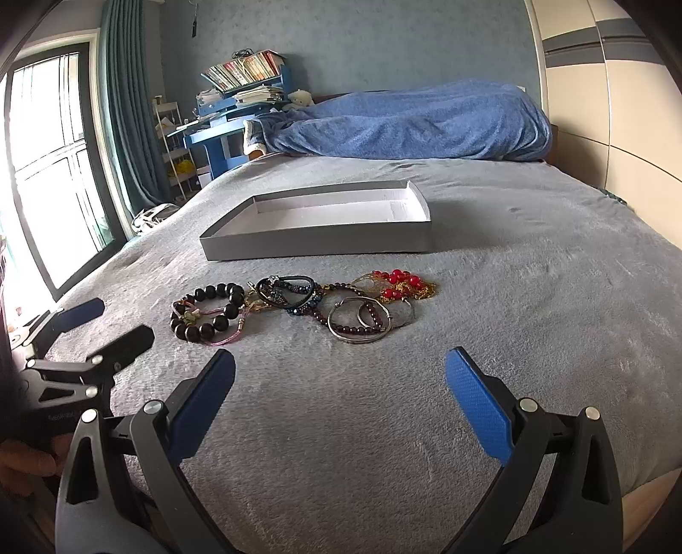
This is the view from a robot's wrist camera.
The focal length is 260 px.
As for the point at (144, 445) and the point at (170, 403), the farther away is the point at (170, 403).
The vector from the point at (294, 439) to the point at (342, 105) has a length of 1452 millimetres.
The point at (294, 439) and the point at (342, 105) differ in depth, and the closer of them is the point at (294, 439).
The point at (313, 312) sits 223 millimetres from the camera.
